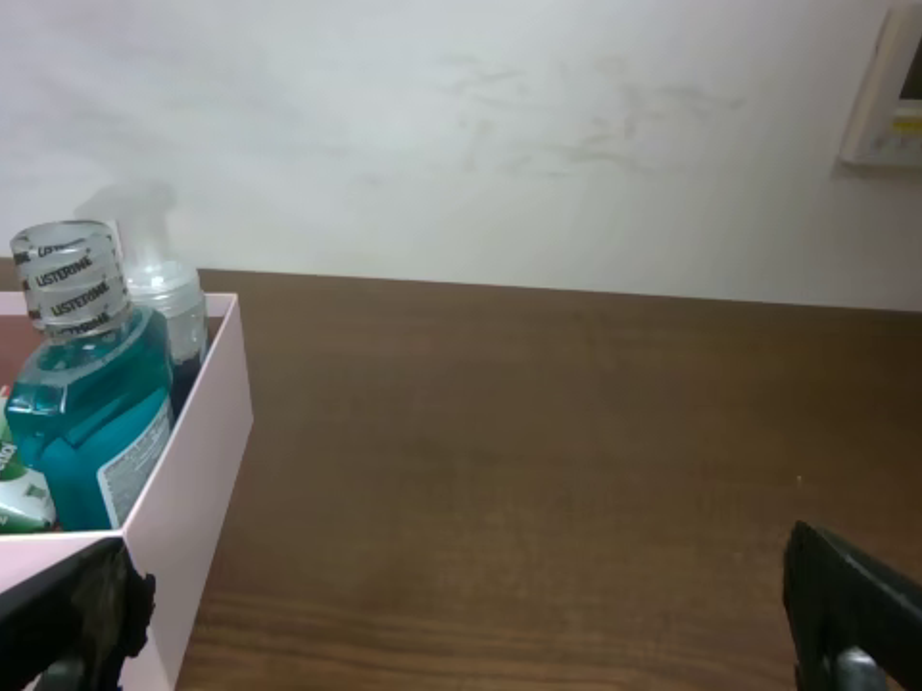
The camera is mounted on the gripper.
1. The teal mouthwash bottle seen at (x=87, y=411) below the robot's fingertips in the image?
No.
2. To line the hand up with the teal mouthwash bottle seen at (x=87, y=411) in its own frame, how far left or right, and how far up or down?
Go 4.9 inches left and 1.6 inches down.
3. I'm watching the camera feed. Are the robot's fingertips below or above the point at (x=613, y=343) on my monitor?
In the camera image, the robot's fingertips are below the point at (x=613, y=343).
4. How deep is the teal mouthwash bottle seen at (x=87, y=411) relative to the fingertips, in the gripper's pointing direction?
Approx. 4.6 inches.
